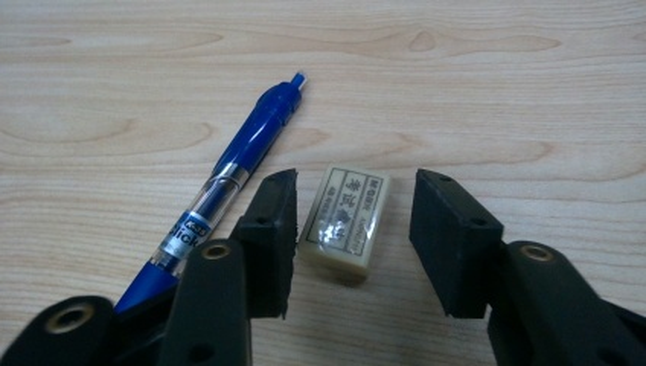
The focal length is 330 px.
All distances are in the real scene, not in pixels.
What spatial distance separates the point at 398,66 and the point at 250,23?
0.088 metres

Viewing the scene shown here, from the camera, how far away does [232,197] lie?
0.122m

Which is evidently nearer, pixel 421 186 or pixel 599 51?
pixel 421 186

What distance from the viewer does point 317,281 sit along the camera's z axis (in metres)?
0.107

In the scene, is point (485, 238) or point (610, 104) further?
point (610, 104)

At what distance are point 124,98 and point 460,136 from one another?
15.8 cm

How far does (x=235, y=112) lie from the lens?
0.149 metres

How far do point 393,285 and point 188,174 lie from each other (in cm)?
9.1

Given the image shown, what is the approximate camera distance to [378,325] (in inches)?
3.85

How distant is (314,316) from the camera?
3.99 inches

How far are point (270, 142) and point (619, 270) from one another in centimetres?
12.1

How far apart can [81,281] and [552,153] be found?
17.5 cm

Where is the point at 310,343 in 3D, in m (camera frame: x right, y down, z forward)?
(-0.003, 0.047, 0.098)

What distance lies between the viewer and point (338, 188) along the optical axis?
108 mm

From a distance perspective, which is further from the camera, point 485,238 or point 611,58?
point 611,58

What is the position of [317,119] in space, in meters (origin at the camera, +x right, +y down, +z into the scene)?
(-0.002, -0.027, 0.140)

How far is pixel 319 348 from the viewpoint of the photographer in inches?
3.81

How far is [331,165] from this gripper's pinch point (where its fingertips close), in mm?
16

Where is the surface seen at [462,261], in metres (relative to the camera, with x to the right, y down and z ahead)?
(0.030, 0.017, 0.070)

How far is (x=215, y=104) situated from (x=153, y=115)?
0.031 meters

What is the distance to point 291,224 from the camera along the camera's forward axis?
0.098 meters

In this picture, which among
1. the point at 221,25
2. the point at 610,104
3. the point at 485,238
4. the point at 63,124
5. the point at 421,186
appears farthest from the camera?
the point at 221,25

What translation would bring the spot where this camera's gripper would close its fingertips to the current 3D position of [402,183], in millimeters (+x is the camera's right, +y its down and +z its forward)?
(20, -8, 8)

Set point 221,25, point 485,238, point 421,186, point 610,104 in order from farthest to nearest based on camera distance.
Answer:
point 221,25 > point 610,104 > point 421,186 > point 485,238

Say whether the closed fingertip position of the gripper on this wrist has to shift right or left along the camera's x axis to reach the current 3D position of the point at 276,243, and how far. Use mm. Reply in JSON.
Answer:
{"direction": "left", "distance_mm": 19}

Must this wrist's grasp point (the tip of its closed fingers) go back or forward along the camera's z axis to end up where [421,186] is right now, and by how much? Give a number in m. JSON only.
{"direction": "back", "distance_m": 0.023}

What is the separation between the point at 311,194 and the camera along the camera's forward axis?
0.123 m
